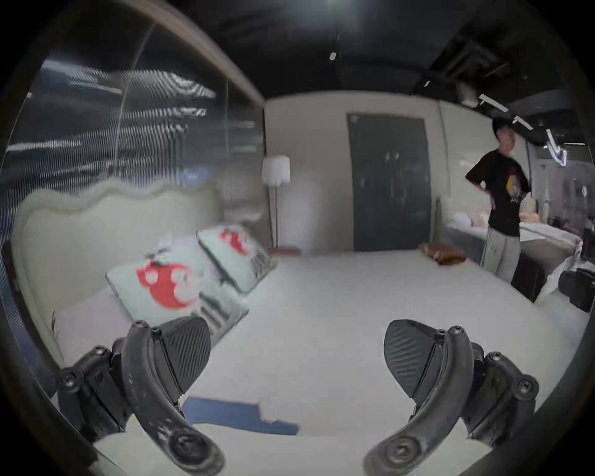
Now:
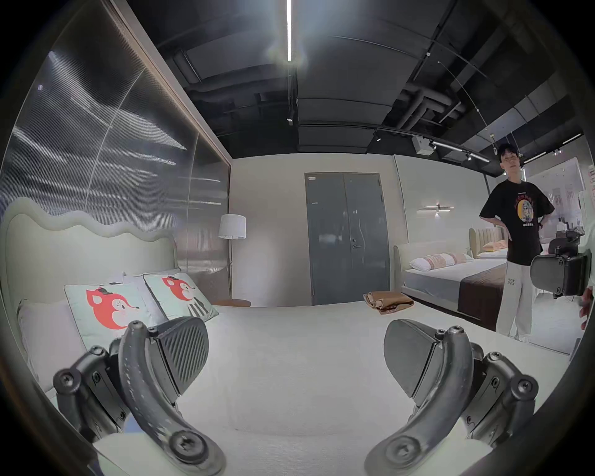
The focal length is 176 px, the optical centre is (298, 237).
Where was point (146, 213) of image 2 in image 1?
[185, 166]
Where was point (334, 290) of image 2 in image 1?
[376, 235]
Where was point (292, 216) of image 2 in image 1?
[335, 157]
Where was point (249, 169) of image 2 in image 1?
[284, 109]
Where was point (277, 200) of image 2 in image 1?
[318, 142]
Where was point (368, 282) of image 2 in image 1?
[409, 230]
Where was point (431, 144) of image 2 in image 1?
[477, 98]
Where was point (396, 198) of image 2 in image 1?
[440, 146]
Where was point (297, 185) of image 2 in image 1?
[339, 125]
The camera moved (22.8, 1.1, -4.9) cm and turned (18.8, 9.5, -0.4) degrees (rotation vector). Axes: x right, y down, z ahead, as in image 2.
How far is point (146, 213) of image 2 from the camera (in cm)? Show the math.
Match in image 1: (185, 166)
Lens distortion: too large to triangulate
Depth by eye ≈ 106.4 cm
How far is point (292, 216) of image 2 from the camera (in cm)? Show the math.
Match in image 1: (335, 157)
Lens distortion: too large to triangulate
Depth by eye ≈ 296.7 cm
